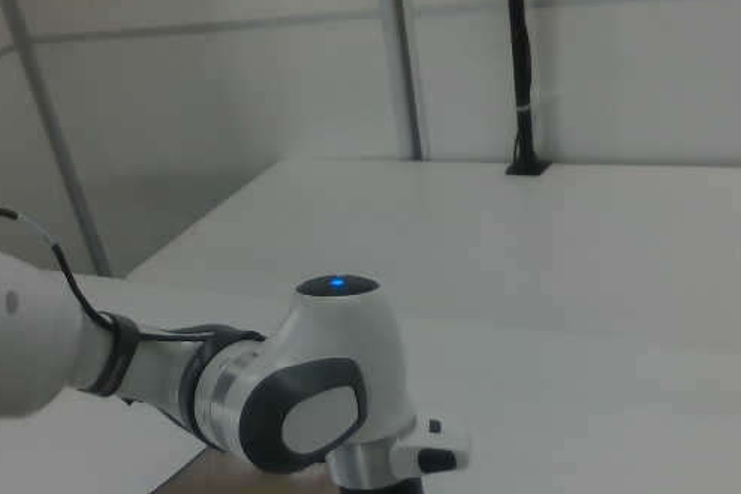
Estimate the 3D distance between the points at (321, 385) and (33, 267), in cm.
22.7
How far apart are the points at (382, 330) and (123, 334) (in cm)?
20.6
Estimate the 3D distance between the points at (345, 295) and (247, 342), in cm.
9.4
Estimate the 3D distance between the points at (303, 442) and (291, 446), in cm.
1.0
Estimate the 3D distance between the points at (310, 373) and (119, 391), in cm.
16.0
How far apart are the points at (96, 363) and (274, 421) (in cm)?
14.8
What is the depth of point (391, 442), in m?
0.761
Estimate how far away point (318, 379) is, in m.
0.693
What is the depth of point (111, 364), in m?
0.712
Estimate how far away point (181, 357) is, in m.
0.757
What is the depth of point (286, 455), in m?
0.690
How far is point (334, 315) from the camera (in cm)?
71.2
